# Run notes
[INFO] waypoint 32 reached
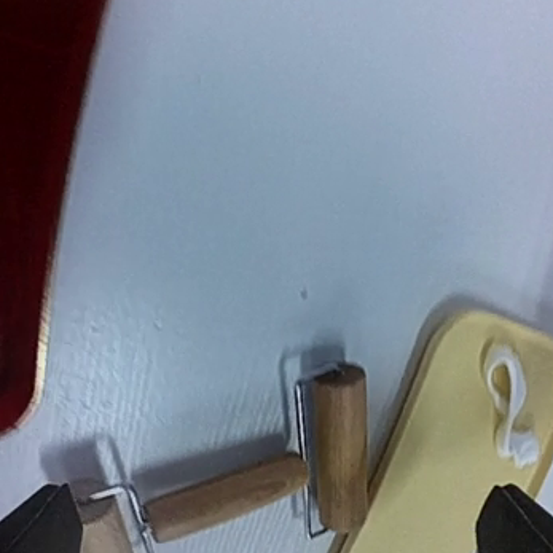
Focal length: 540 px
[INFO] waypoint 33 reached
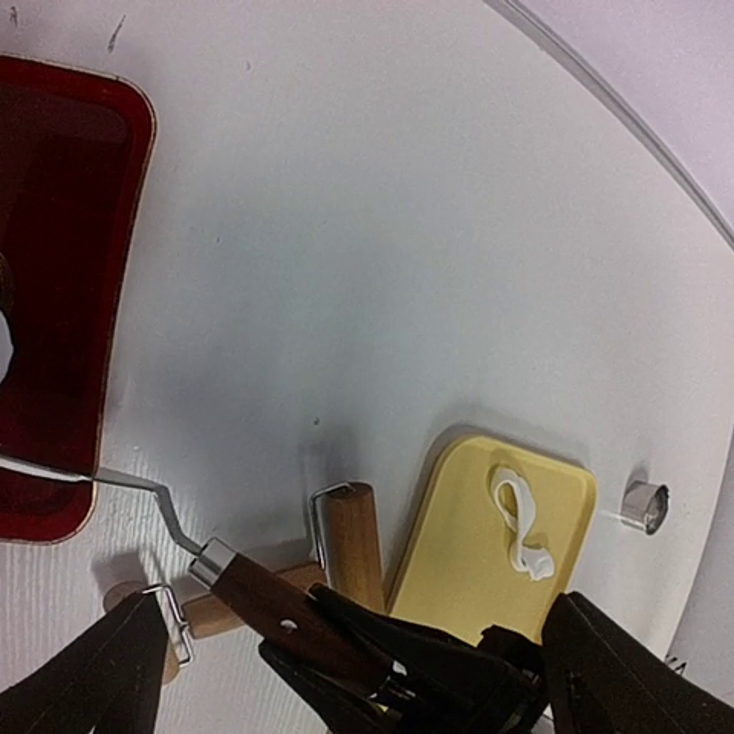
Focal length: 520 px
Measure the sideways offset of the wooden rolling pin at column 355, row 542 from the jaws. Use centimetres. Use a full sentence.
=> The lateral move that lines the hand up with the wooden rolling pin at column 355, row 542 is 0.5 cm to the left.
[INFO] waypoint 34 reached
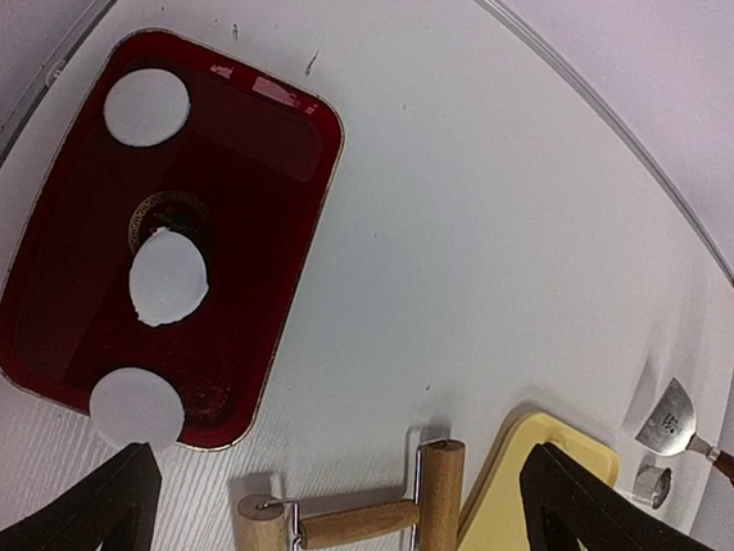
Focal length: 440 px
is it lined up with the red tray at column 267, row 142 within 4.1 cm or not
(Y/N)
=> N
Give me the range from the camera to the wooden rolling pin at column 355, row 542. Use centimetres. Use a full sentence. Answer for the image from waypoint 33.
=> Relative to the camera, the wooden rolling pin at column 355, row 542 sits at a depth of 30.8 cm.
